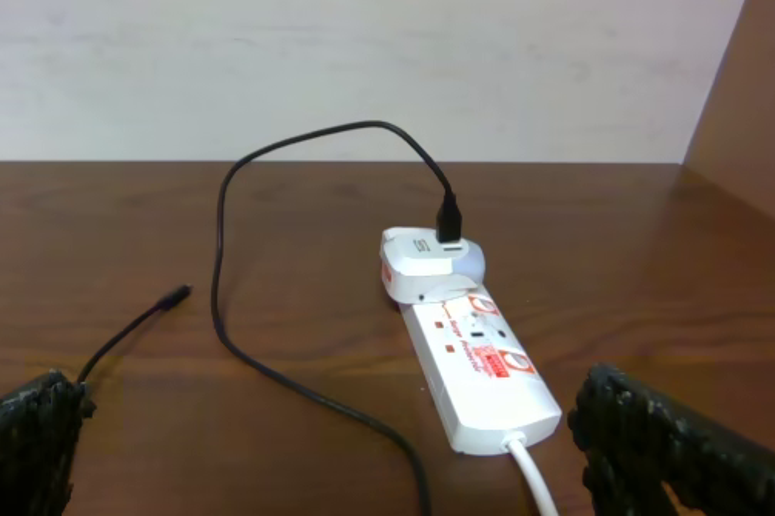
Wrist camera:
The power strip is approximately 6.1 cm in width.
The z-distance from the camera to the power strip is 27.4 cm.
